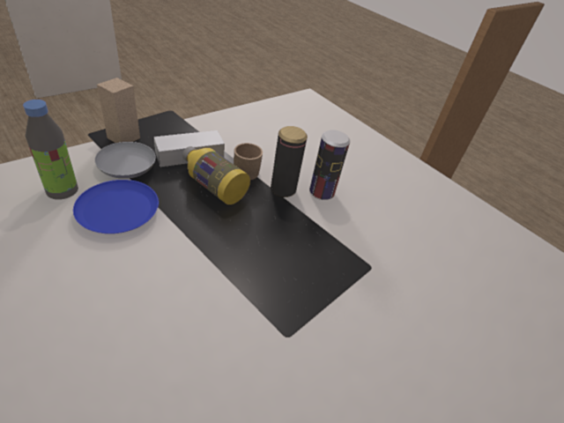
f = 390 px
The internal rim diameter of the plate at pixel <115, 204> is 13.4 centimetres.
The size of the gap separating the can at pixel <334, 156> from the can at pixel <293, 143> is 2.6 centimetres.
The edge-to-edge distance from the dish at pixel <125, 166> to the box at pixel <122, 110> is 1.3 centimetres.
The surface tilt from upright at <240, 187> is 0°.
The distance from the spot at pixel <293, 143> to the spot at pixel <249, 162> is 11.9 centimetres.
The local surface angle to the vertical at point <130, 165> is 90°.
